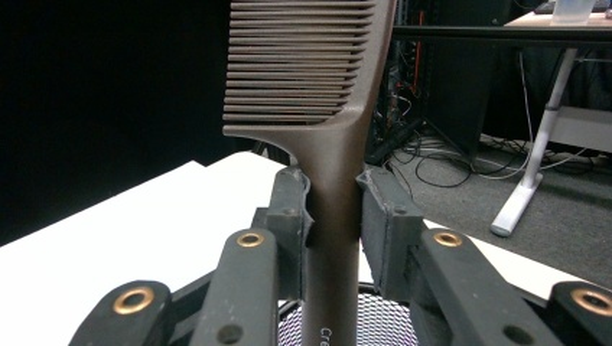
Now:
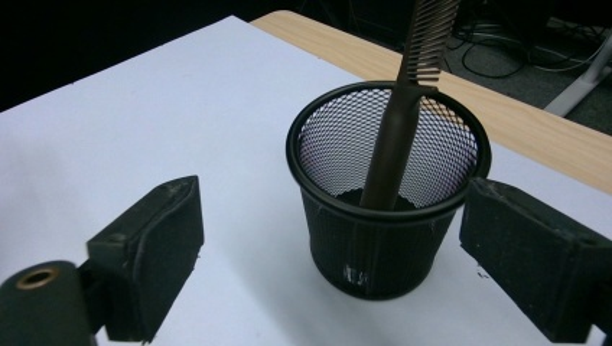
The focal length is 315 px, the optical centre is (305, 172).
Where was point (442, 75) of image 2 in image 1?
hidden
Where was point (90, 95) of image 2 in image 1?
[16, 261]
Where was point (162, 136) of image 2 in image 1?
hidden
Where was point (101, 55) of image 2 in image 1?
[50, 199]
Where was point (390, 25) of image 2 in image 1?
hidden
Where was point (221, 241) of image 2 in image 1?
out of view
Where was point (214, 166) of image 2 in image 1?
out of view
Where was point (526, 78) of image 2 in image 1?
[475, 186]
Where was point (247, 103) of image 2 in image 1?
[202, 263]
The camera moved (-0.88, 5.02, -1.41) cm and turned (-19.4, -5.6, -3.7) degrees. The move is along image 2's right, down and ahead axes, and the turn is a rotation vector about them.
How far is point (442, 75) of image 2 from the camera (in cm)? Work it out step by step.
Same point in image 1: hidden, so can't triangulate
Depth ≈ 36.3 cm
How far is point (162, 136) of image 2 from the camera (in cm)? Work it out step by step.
Same point in image 1: hidden, so can't triangulate
Depth ≈ 31.7 cm
